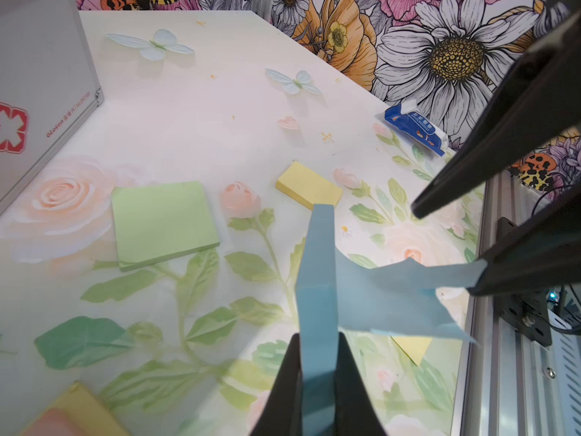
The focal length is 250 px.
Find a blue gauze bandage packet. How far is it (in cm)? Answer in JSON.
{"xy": [403, 116], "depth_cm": 51.9}
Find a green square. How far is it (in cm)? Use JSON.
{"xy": [164, 225], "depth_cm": 23.3}
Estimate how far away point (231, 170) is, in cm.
30.5
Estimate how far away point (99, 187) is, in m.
0.24
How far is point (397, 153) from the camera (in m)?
0.47
